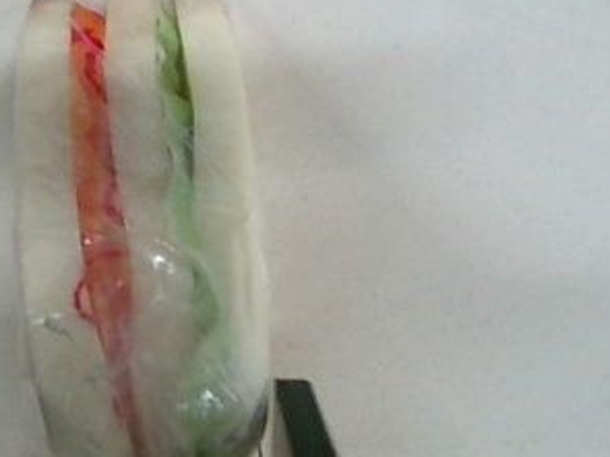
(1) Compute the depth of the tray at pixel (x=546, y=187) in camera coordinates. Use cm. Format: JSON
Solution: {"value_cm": 21.0}
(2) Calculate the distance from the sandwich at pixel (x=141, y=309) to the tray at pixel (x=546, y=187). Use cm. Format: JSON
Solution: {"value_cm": 11.1}
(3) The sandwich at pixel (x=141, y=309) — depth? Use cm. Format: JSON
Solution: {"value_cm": 15.0}
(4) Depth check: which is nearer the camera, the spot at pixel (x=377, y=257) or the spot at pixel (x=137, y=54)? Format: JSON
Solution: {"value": "spot at pixel (x=137, y=54)"}
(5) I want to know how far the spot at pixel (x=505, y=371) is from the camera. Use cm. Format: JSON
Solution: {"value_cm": 22.4}
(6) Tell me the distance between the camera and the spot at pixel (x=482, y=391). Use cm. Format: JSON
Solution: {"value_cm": 22.6}
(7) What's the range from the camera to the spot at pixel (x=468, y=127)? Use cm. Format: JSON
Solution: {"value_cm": 20.4}
